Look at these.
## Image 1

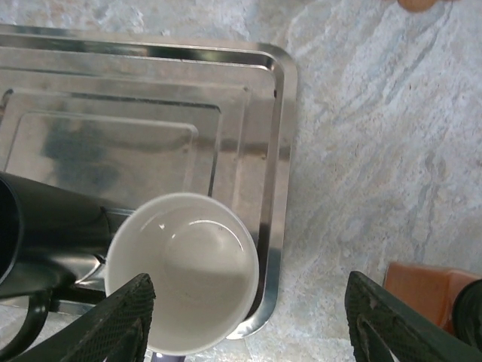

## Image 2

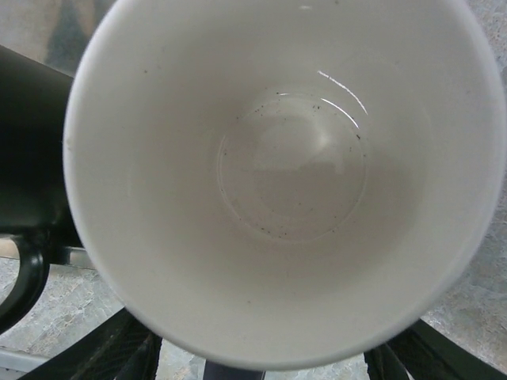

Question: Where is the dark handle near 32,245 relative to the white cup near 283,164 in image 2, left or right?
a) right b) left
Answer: b

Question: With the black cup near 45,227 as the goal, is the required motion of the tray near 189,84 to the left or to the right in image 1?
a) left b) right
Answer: a

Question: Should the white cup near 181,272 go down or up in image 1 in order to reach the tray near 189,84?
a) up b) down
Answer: a

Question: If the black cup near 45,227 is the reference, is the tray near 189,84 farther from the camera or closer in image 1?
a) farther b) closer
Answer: a

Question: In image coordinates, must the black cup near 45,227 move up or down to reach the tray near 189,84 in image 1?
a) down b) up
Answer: b

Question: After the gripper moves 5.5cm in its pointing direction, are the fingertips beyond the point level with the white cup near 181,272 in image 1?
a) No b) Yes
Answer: a

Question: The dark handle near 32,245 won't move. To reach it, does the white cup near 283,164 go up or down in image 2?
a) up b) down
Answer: b

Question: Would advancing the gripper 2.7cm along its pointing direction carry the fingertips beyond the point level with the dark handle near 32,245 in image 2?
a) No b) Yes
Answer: a

